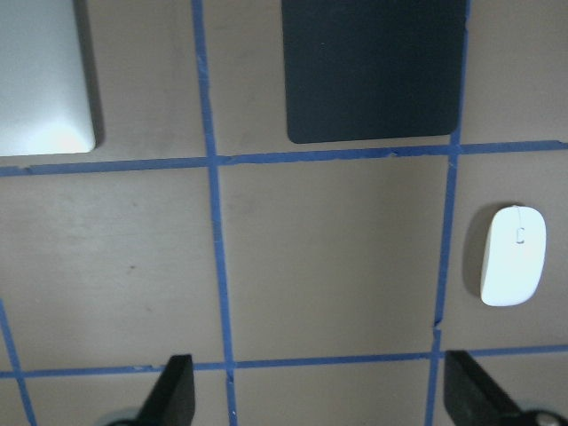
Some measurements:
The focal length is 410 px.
**Which is horizontally closer to the image's left edge, the white mouse or the silver notebook?**
the silver notebook

**To get the silver notebook sliding toward the white mouse, which side of it do I hit, left or right, camera view?**
left

**If this photo were flipped upside down, would the silver notebook appear below the white mouse?**
yes

